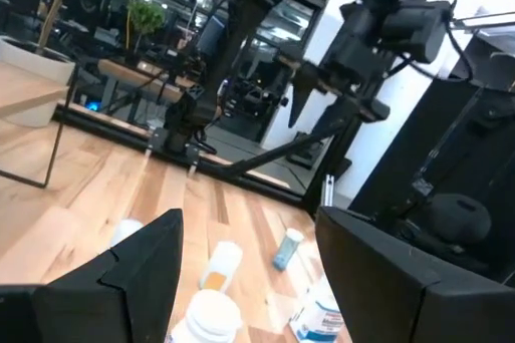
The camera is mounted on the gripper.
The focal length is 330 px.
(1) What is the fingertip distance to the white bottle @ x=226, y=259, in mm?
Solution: About 268 mm straight-line.
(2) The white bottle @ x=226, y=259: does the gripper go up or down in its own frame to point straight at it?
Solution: You'd move down.
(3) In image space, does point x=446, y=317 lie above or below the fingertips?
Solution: Point x=446, y=317 appears below the fingertips in the photo.
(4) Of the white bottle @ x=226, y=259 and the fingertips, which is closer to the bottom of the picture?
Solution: The white bottle @ x=226, y=259 is nearer the bottom of the picture than the fingertips.
